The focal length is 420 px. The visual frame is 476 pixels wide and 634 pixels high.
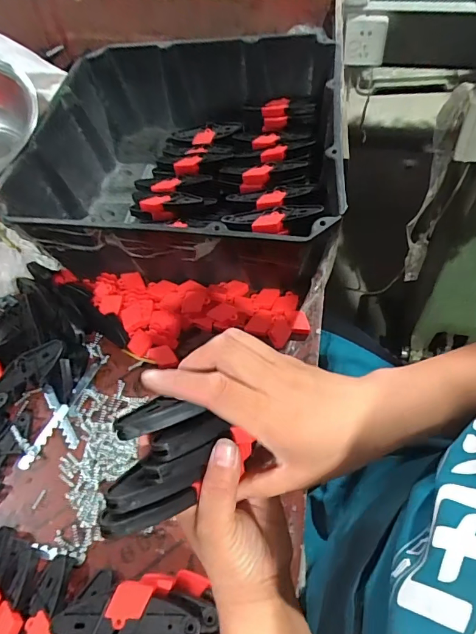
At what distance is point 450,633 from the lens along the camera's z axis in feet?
0.484

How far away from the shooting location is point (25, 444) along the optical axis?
510 mm

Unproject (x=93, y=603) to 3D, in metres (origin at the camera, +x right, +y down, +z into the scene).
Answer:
(-0.124, 0.251, 0.363)

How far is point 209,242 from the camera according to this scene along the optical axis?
0.510 m

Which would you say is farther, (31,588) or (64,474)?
(64,474)

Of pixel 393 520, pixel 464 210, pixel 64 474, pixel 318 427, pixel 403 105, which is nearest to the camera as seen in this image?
pixel 318 427

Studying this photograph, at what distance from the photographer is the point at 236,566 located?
0.253 m

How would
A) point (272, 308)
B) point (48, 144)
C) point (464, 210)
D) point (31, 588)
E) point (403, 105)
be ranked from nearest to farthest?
point (31, 588)
point (272, 308)
point (48, 144)
point (464, 210)
point (403, 105)

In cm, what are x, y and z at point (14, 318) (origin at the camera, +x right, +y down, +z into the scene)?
(-30.3, 0.4, 60.9)

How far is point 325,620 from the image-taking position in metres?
0.319

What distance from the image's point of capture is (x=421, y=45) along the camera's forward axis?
93.1 cm

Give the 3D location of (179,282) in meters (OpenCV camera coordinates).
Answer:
(-0.082, -0.047, 0.623)

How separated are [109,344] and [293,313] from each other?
0.257 m

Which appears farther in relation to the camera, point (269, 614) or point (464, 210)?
point (464, 210)

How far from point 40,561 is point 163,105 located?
782 millimetres

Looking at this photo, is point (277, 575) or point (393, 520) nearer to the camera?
point (277, 575)

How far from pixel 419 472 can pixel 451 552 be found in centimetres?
14.1

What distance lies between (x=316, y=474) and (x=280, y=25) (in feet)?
3.397

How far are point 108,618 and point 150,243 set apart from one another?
1.310ft

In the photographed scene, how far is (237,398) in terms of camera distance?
9.15 inches

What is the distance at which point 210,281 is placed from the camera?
0.623m

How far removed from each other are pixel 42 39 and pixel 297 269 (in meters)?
0.957

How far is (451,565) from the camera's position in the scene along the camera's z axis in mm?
168
